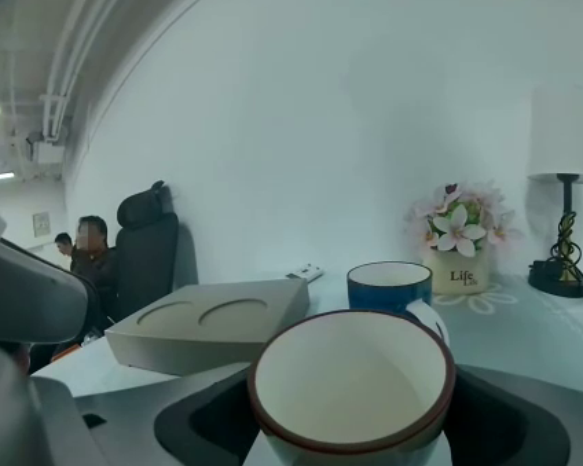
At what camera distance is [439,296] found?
27.6cm

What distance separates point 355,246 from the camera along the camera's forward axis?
48.4 cm

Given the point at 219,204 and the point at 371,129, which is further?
the point at 219,204

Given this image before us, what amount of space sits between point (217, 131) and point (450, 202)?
2.364 ft

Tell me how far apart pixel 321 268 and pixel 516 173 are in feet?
1.646

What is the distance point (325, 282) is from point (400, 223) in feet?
0.713

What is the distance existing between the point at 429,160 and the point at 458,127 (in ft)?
0.321

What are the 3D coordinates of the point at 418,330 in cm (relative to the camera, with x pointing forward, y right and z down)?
(7.8, 5.9, 4.6)

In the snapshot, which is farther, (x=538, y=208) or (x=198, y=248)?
(x=198, y=248)

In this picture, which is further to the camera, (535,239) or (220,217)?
(220,217)

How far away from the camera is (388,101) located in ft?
1.333

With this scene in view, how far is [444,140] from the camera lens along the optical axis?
0.350 meters

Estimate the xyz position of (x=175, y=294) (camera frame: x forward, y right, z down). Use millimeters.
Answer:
(346, -204, 98)

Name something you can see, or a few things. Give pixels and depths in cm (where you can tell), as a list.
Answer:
- white cup (352, 400)
- flower pot (462, 249): 21.0 cm
- small black lamp (567, 216)

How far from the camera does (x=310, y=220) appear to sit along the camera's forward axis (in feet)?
1.788

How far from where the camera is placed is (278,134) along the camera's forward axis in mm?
570

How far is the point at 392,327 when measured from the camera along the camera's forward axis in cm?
8.6

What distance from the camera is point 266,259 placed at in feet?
2.111
